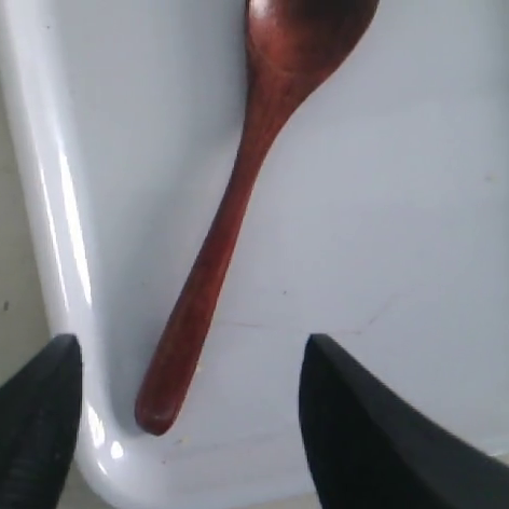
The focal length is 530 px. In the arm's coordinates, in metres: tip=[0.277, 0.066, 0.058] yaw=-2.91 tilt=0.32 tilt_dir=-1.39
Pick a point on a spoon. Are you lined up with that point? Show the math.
Spoon: at (299, 40)
Going straight down, the gripper lands at: (189, 320)
Error right in the picture ≈ 0.035 m
Error up in the picture ≈ 0.097 m
Picture right, in the arm's axes = (cos(yaw), sin(yaw)) = (cos(-2.91), sin(-2.91)) = (-0.973, -0.230)
Picture up, in the arm's axes = (-sin(yaw), cos(yaw)) = (0.230, -0.973)
Move = error right * picture right + error up * picture up = 0.035 * (-0.973, -0.230) + 0.097 * (0.230, -0.973) = (-0.012, -0.102) m
Goal = tip + move = (0.277, 0.066) + (-0.012, -0.102) = (0.265, -0.036) m
Distance to move = sqrt((-0.012)^2 + (-0.102)^2) = 0.103 m
Lined up (within 0.02 m)? 0.103 >= 0.02, so no
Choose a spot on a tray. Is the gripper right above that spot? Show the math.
Tray: at (391, 236)
Going straight down, the gripper lands at: (189, 320)
Error right in the picture ≈ 0.073 m
Error up in the picture ≈ 0.031 m
Picture right, in the arm's axes = (cos(yaw), sin(yaw)) = (cos(-2.91), sin(-2.91)) = (-0.973, -0.230)
Picture up, in the arm's axes = (-sin(yaw), cos(yaw)) = (0.230, -0.973)
Move = error right * picture right + error up * picture up = 0.073 * (-0.973, -0.230) + 0.031 * (0.230, -0.973) = (-0.064, -0.047) m
Goal = tip + move = (0.277, 0.066) + (-0.064, -0.047) = (0.213, 0.019) m
Distance to move = sqrt((-0.064)^2 + (-0.047)^2) = 0.079 m
Lined up (within 0.02 m)? 0.079 >= 0.02, so no
